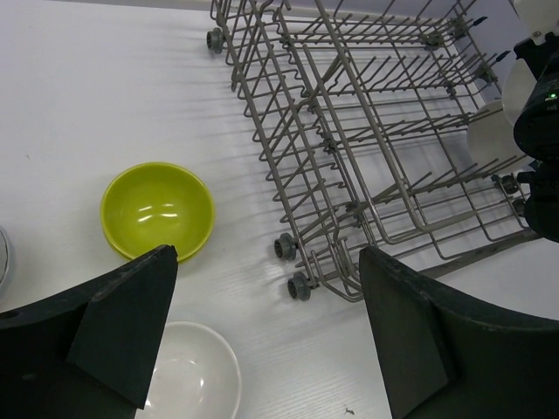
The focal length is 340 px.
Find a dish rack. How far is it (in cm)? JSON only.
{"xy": [363, 102], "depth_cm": 25.6}
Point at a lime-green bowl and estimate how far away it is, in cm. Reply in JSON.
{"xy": [155, 204], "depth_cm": 39.4}
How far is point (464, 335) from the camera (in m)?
0.065
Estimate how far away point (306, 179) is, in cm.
47.0
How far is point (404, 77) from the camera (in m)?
0.635
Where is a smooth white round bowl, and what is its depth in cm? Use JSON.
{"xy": [521, 80], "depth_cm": 35.1}
